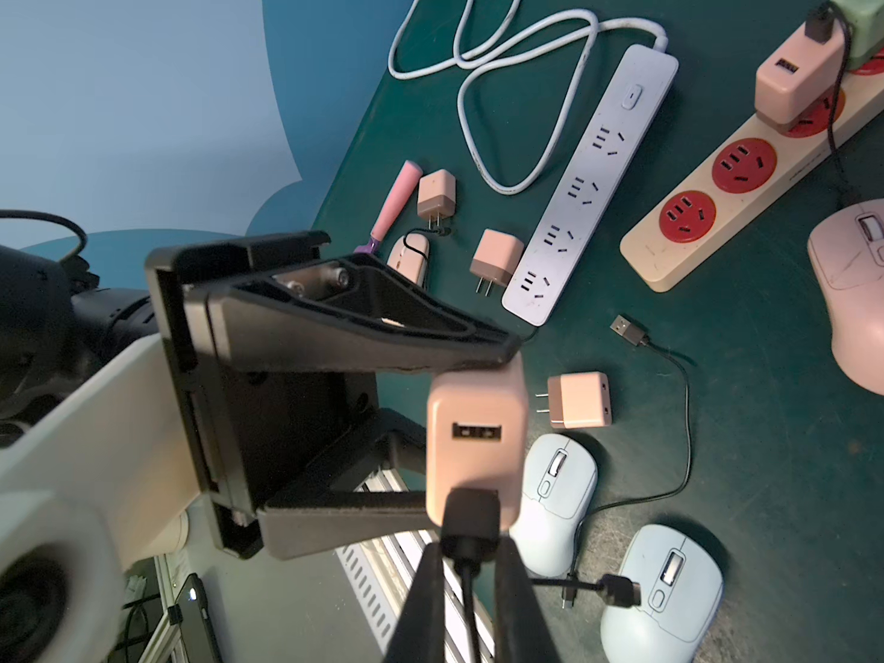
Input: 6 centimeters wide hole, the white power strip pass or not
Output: yes
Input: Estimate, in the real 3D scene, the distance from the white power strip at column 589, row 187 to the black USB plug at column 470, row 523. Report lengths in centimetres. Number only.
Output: 31.5
